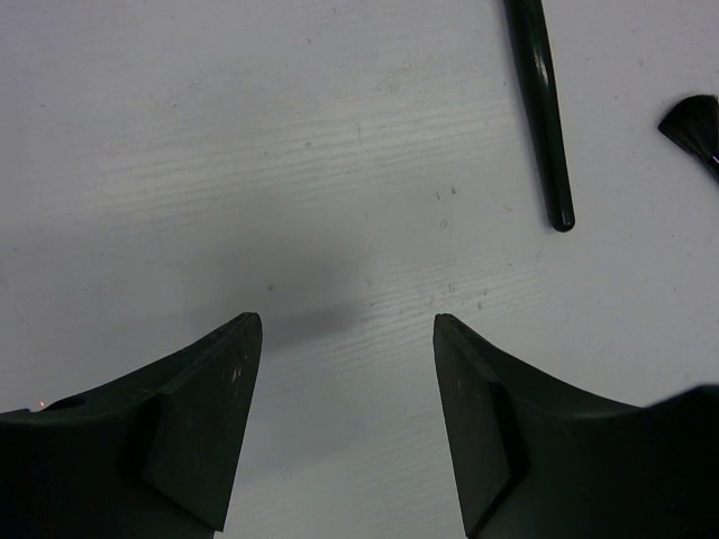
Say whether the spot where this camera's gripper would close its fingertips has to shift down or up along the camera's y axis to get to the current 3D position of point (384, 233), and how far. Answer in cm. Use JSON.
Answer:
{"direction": "up", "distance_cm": 3.6}

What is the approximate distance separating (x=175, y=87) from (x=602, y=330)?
9.33 inches

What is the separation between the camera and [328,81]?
18.4 cm

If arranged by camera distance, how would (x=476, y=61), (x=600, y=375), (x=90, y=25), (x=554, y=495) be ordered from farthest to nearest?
(x=600, y=375) → (x=476, y=61) → (x=90, y=25) → (x=554, y=495)

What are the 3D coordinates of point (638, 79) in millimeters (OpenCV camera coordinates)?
(137, -97, 215)

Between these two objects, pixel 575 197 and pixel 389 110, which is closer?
pixel 389 110

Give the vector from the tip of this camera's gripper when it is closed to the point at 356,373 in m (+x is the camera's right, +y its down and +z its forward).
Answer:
(0.003, 0.030, 0.059)

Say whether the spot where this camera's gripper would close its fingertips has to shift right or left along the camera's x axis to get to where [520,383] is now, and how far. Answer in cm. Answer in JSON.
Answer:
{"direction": "right", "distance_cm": 3.7}

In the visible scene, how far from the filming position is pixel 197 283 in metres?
0.186

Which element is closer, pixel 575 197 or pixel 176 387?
pixel 176 387

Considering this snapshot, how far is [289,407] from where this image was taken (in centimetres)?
20.4

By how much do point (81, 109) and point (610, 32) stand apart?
23.6 cm

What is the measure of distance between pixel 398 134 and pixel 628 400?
197mm

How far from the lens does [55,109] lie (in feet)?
0.538

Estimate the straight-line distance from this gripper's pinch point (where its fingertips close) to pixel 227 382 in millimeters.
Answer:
46

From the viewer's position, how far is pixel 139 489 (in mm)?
72

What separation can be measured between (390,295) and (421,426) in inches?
2.76

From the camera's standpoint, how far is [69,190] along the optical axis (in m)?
0.169

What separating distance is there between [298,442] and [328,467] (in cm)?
2.1

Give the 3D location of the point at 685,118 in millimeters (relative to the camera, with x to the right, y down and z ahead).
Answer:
(161, -78, 216)

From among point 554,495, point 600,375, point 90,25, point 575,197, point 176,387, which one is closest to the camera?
point 554,495

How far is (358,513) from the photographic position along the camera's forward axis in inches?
8.71

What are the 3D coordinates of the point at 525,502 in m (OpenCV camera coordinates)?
(0.027, 0.037, 0.071)

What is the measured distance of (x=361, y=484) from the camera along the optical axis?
0.219 m

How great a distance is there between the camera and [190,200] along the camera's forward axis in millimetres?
180

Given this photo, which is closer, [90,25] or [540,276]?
[90,25]

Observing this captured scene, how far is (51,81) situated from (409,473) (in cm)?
23.2
